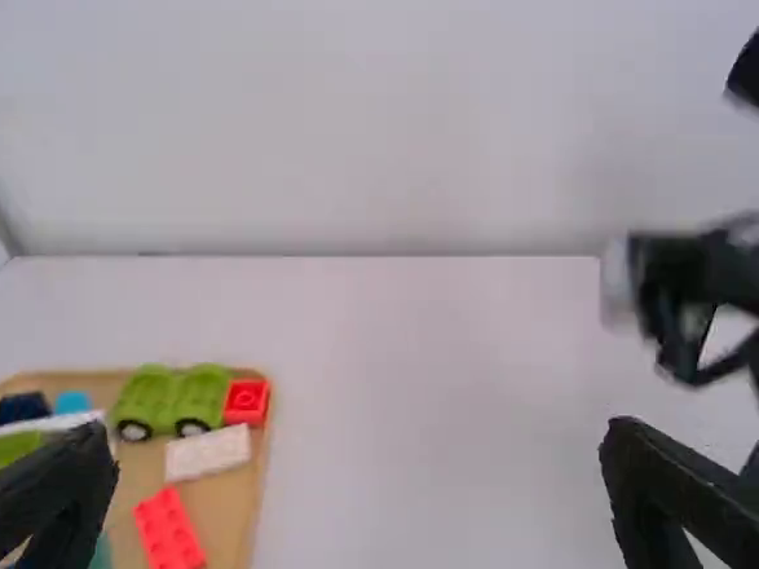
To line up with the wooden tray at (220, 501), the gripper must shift left.
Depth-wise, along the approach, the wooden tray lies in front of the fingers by 7.3 inches.
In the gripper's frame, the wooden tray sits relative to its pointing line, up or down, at 9.7 inches down.
